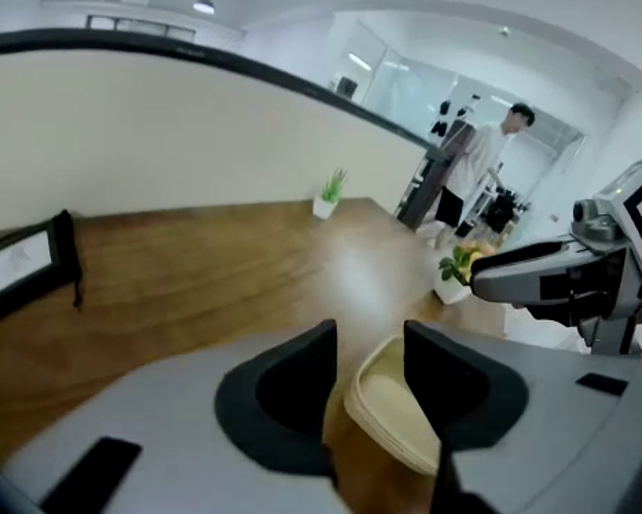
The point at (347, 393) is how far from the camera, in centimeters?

About 22 centimeters from the camera.

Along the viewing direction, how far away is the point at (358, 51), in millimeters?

I'd estimate 2338 millimeters.

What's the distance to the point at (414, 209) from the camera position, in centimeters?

The point at (414, 209) sits about 133 centimeters away.

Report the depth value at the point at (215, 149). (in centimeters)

That's 34 centimeters.

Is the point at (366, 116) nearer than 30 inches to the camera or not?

yep

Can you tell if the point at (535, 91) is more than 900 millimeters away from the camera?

yep

